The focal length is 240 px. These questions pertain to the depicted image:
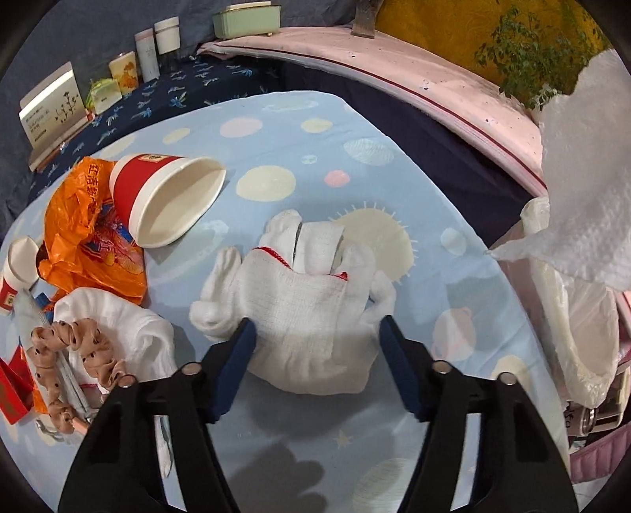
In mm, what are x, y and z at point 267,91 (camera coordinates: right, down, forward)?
(-131, -441, 534)

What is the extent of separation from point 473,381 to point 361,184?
16.3 cm

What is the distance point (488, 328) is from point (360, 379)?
99 millimetres

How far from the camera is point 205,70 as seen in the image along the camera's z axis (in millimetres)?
474

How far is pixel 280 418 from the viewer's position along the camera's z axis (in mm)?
102

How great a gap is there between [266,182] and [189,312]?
11.5 centimetres

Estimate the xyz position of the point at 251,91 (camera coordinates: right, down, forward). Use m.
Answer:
(-0.167, -0.422, 0.504)

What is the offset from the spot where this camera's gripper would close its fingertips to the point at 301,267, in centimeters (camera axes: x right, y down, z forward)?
(-0.8, -2.8, 0.3)

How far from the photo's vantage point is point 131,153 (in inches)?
8.18

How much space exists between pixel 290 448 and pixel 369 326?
0.077 metres

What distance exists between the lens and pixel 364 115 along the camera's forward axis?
0.507 meters

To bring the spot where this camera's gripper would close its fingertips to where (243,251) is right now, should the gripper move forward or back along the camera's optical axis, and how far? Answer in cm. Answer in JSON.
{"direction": "forward", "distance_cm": 2.0}

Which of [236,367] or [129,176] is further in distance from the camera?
[129,176]

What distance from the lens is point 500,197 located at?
36.4cm

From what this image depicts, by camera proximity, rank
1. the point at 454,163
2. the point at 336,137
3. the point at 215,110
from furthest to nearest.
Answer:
the point at 454,163
the point at 215,110
the point at 336,137

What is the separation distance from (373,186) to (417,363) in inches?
5.86

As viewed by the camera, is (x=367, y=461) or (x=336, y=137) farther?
(x=336, y=137)

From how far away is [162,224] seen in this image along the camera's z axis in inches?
5.36

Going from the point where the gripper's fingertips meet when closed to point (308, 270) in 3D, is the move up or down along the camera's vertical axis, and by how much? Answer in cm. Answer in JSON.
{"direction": "up", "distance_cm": 2.7}

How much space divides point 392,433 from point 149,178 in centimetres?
20.7

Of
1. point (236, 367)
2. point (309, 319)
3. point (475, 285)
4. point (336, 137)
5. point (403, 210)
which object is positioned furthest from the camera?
point (336, 137)

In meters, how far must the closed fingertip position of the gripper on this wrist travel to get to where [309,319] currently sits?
0.014

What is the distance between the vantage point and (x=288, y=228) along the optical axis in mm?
148

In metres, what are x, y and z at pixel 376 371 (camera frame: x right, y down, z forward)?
(0.032, 0.062, 0.118)

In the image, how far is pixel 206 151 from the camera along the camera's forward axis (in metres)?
0.206

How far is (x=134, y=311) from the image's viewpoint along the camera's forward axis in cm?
9.7

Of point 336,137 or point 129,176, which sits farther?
point 336,137
